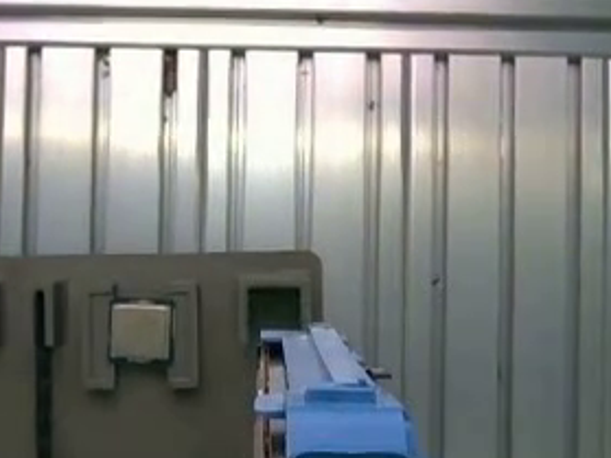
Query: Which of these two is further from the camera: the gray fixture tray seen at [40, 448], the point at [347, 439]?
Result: gray fixture tray seen at [40, 448]
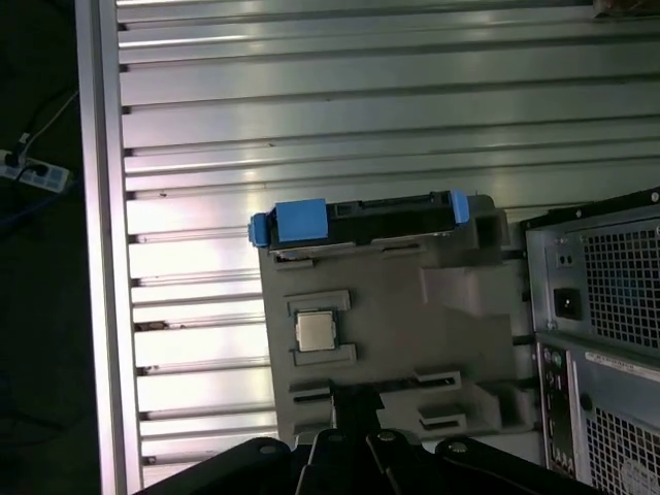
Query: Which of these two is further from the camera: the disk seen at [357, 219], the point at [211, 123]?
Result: point at [211, 123]
